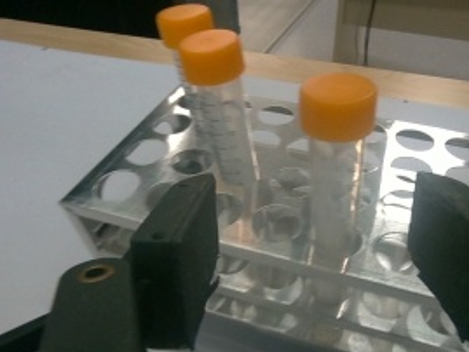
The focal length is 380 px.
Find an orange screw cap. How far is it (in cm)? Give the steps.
Pixel: (211, 58)
Opposite edges: (181, 64), (241, 52)
Apparent span = sqrt((241 - 181)**2 + (64 - 52)**2) = 61 px
True span ~ 2.0 cm
Distance = focal length * true span / apparent span = 380 * 2.0 / 61 = 12.5 cm
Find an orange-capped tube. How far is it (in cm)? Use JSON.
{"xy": [337, 94], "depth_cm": 9.7}
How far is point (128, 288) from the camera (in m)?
0.067
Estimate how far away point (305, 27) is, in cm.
232.8
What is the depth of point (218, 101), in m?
0.131
